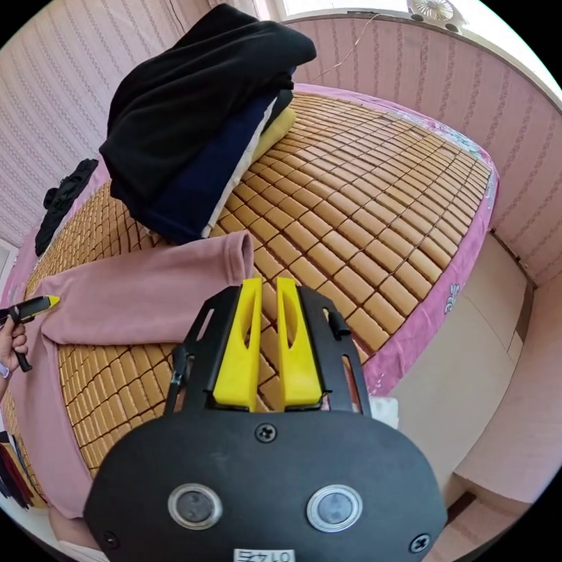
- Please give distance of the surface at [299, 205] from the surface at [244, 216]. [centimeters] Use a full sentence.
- The surface at [244, 216] lies at a distance from the surface at [299, 205] of about 7.0 cm.
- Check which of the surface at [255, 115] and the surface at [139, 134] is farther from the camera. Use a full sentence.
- Of the surface at [255, 115] and the surface at [139, 134], the one farther from the camera is the surface at [255, 115].
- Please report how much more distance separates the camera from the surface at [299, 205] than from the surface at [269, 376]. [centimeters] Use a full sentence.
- Relative to the surface at [269, 376], the surface at [299, 205] is further back by 7.5 cm.
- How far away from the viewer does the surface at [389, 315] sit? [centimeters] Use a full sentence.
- The surface at [389, 315] appears at a camera distance of 15.8 cm.
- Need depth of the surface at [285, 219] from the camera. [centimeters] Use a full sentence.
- From the viewpoint of this photo, the surface at [285, 219] is 22.3 cm away.
